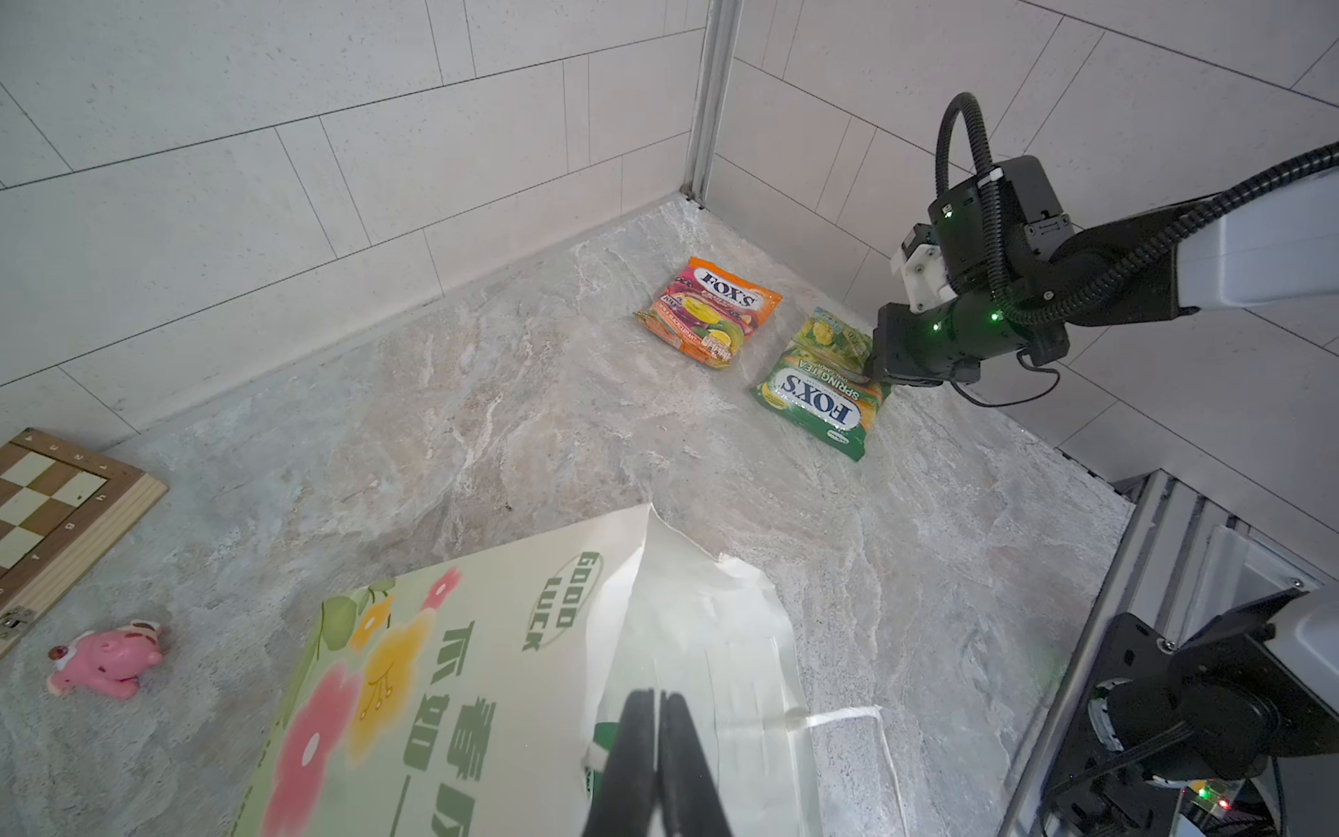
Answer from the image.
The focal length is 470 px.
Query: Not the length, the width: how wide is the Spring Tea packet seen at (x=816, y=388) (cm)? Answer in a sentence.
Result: The true width of the Spring Tea packet seen at (x=816, y=388) is 11.9 centimeters.
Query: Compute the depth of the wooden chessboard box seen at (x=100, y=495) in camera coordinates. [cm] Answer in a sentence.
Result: The wooden chessboard box seen at (x=100, y=495) appears at a camera distance of 38.1 centimeters.
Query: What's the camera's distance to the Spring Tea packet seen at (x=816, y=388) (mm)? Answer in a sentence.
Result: The depth of the Spring Tea packet seen at (x=816, y=388) is 519 millimeters.
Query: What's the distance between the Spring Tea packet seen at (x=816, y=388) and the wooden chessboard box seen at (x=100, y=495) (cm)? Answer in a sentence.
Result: The direct distance between the Spring Tea packet seen at (x=816, y=388) and the wooden chessboard box seen at (x=100, y=495) works out to 65.8 centimeters.
